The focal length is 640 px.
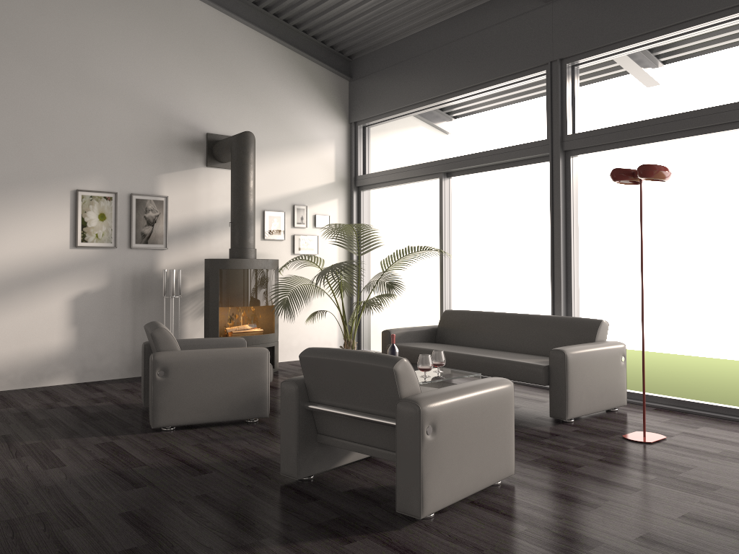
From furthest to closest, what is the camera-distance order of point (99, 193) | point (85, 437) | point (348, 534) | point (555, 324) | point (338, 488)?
point (99, 193) > point (555, 324) > point (85, 437) > point (338, 488) > point (348, 534)

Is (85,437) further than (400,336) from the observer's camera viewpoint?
No

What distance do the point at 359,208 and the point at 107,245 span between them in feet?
10.6

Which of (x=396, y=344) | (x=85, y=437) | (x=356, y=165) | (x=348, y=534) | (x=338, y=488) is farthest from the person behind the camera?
(x=356, y=165)

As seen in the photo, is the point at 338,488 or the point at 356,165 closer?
the point at 338,488

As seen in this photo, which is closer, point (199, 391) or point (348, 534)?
point (348, 534)

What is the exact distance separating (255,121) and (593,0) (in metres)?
3.95

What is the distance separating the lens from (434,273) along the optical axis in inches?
371

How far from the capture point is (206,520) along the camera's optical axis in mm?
2840

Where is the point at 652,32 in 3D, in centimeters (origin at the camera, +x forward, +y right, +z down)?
(527, 233, -182)

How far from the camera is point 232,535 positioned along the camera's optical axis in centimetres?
268

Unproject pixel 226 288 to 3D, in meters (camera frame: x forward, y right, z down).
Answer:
(6.63, -1.48, 0.37)

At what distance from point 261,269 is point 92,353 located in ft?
6.18

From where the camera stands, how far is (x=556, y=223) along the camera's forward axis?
596 centimetres

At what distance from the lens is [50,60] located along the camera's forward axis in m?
6.26

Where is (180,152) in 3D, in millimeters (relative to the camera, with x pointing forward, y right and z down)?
(7056, -2090, -1100)

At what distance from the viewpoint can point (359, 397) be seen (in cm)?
309

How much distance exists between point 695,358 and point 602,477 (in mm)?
5446

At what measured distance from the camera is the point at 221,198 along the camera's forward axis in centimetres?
735

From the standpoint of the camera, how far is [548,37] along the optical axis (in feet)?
19.8

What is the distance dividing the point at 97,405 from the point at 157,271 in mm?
1919

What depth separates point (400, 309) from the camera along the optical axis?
29.5ft

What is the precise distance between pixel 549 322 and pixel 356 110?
4161 mm
